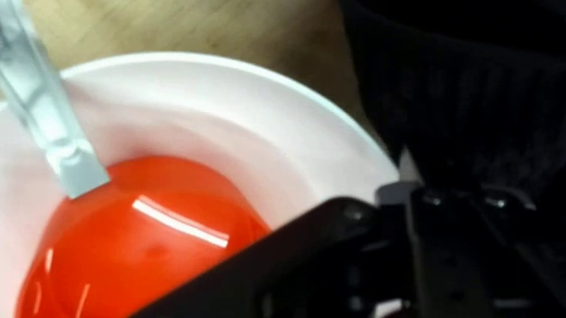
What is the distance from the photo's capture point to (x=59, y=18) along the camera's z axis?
24.4 centimetres

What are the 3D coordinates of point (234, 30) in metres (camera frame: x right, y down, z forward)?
(-0.021, -0.056, 0.248)

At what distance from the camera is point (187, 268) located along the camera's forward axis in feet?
0.779

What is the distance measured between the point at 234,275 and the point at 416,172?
0.210 feet

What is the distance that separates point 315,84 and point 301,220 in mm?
141

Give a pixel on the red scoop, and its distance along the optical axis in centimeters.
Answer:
(148,250), 23.5 centimeters

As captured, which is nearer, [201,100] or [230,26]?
[201,100]

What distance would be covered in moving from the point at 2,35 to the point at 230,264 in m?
0.107

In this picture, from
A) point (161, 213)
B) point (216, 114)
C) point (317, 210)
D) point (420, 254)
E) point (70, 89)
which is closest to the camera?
point (420, 254)

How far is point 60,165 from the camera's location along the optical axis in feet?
0.576

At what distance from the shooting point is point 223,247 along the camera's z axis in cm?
23.8

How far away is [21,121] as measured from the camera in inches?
6.79

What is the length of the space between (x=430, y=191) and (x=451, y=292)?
0.151ft

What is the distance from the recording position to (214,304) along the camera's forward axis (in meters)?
0.096

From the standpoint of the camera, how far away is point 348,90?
25.4 centimetres

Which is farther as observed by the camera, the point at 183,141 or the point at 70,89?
the point at 183,141

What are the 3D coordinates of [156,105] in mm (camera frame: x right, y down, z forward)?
(-44, -19, 201)

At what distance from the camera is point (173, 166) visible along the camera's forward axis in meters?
0.222
